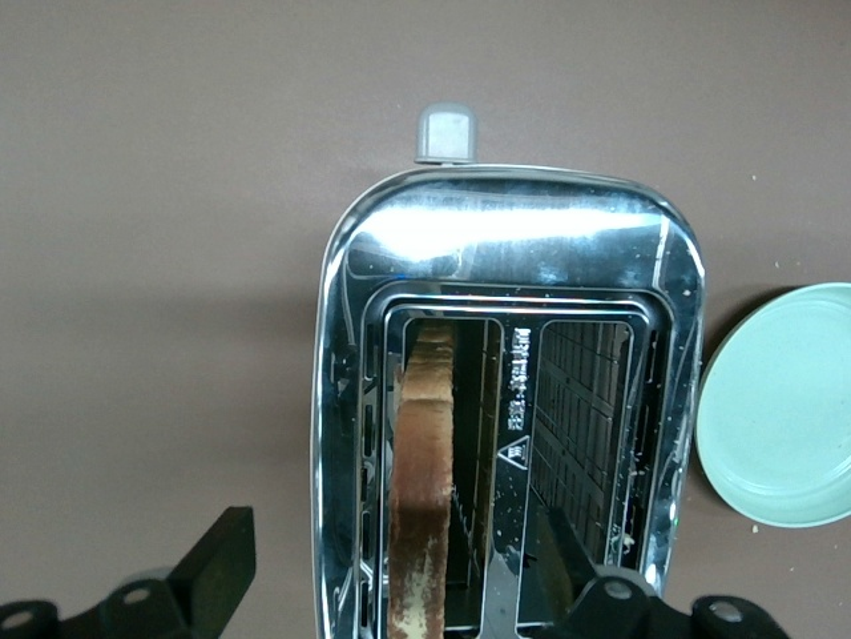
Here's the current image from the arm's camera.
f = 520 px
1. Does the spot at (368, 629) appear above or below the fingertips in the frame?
In the frame, the spot at (368, 629) is below the fingertips.
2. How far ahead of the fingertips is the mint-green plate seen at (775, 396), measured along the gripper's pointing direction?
Estimated 24.7 cm.
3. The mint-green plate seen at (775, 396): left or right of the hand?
Hmm, right.
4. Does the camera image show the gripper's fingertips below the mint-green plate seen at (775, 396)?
Yes.
